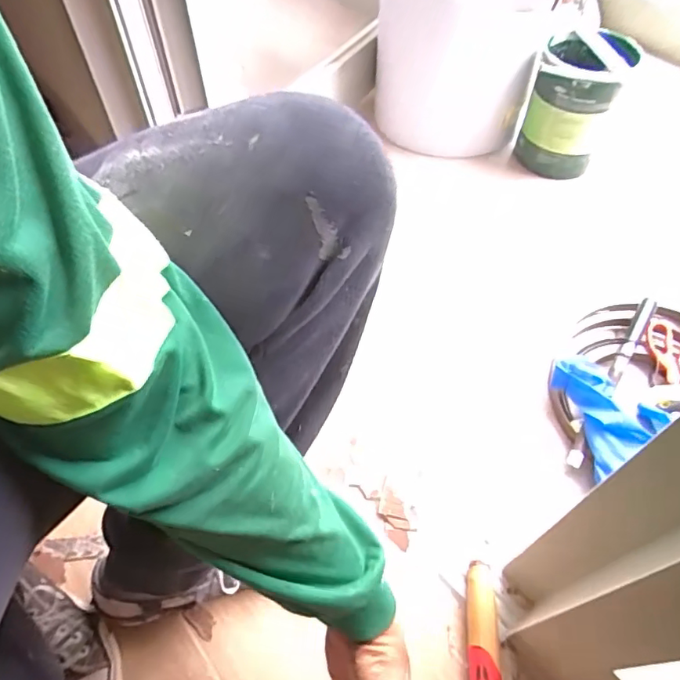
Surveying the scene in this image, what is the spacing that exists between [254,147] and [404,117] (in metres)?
1.093

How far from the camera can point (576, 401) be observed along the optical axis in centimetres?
70.5

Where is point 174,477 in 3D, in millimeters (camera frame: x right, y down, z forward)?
(-91, 76, 287)

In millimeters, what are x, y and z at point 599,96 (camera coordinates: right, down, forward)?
(424, -397, 853)

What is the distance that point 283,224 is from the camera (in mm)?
296

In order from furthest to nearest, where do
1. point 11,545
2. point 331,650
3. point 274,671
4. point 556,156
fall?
1. point 556,156
2. point 274,671
3. point 331,650
4. point 11,545

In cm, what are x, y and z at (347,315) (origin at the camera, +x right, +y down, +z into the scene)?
(0.5, -1.7, 36.3)

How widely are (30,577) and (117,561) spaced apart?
0.085 meters

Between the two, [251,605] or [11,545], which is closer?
[11,545]

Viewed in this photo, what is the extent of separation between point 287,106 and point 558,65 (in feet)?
2.421

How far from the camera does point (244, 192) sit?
0.292 m

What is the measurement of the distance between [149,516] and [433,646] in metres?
0.379

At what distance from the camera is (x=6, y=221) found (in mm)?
172

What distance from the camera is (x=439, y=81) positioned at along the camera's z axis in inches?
43.17

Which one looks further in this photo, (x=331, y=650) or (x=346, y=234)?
(x=331, y=650)

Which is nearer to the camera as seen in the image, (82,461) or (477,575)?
(82,461)

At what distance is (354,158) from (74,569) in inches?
22.28

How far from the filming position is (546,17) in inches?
33.71

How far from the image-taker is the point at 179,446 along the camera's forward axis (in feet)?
0.942

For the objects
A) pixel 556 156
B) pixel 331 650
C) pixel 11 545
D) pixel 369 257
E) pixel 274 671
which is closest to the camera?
pixel 11 545

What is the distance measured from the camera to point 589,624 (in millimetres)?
406

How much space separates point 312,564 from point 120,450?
0.162 meters

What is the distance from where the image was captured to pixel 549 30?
875mm
